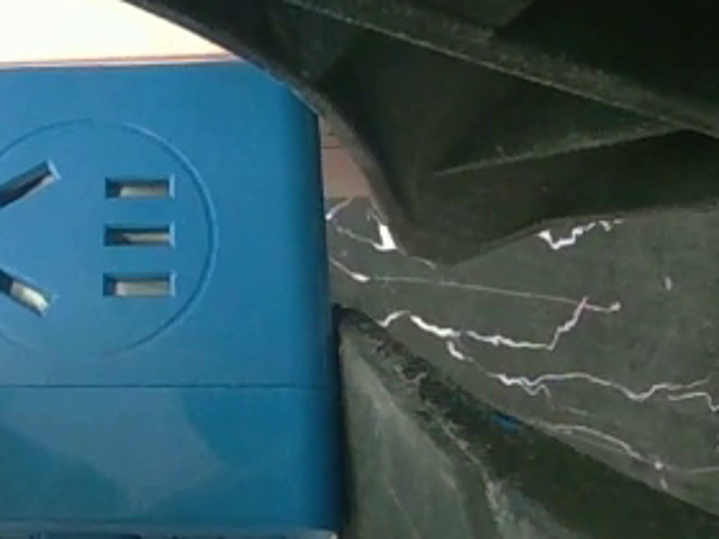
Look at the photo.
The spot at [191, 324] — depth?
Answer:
4.9 inches.
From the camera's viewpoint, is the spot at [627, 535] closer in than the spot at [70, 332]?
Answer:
Yes.
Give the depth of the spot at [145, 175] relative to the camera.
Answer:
5.0 inches.
